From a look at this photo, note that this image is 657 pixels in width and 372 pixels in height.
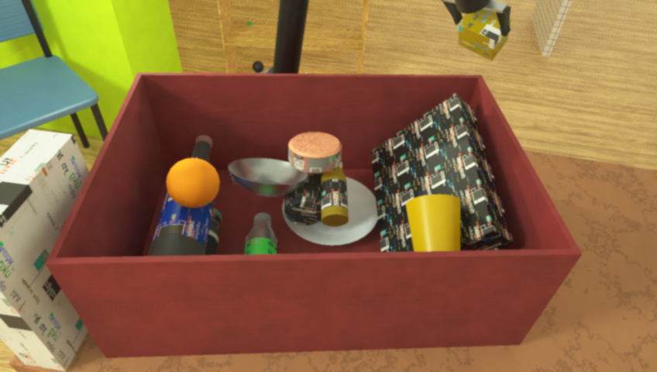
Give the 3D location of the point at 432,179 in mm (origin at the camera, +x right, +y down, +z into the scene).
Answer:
(164, -10, 721)

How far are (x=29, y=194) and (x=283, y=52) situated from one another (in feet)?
1.579

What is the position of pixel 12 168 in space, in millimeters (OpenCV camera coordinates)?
(-367, -20, 531)

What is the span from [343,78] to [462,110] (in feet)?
0.689

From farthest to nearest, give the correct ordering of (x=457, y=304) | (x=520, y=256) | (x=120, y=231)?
(x=120, y=231), (x=457, y=304), (x=520, y=256)

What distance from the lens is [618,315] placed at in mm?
725

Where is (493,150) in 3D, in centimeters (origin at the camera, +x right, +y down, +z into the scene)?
(27.1, -5.8, 75.1)

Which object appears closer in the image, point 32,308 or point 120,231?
point 32,308

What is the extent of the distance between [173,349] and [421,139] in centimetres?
50.4

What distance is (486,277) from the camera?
0.553 meters

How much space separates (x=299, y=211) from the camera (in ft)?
2.455

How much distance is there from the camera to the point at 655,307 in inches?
29.12

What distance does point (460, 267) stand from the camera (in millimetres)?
536

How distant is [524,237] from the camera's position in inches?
25.51

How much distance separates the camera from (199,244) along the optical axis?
65.5 centimetres

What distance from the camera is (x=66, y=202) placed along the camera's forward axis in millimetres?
584

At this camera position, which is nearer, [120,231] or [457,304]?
[457,304]

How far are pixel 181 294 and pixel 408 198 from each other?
382 millimetres

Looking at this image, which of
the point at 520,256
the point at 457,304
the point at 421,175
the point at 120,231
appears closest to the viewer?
the point at 520,256

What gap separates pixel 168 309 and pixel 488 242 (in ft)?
1.405

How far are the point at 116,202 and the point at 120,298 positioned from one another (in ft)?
0.571

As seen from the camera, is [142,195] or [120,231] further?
[142,195]

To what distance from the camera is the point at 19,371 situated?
0.649 meters
